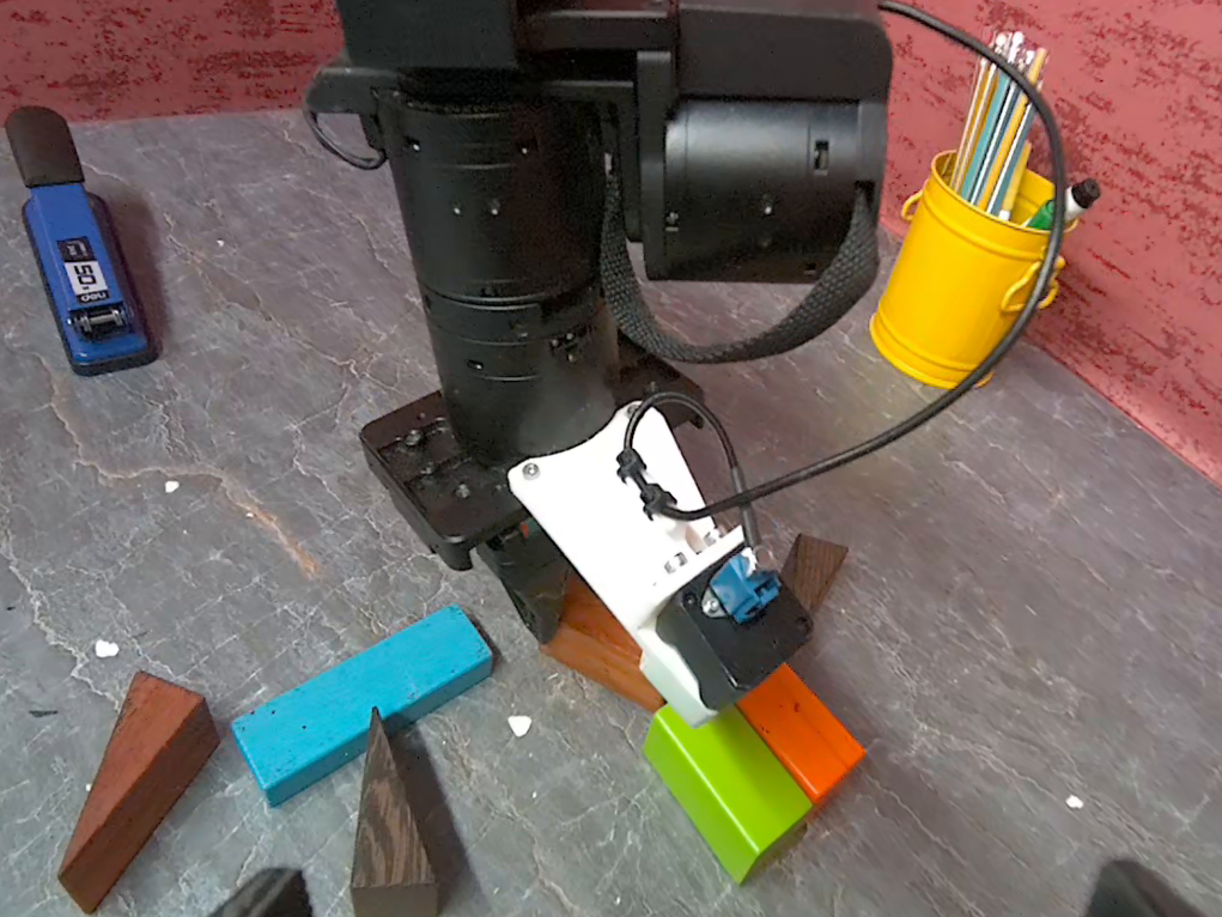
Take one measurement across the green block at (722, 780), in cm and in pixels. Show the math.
Physical size ≈ 3.8 cm
Opposite edges: (683, 809), (768, 746)
Size in the image = √((768 - 683)² + (809 - 746)²) = 106 px
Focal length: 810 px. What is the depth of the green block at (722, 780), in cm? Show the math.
Depth = focal length · physical size / size in the image = 810 · 3.8 / 106 = 29.0 cm
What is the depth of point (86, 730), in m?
0.287
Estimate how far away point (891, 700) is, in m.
0.368
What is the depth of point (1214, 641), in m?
0.438
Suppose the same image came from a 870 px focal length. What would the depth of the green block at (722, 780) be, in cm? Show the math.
Depth = focal length · physical size / size in the image = 870 · 3.8 / 106 = 31.2 cm
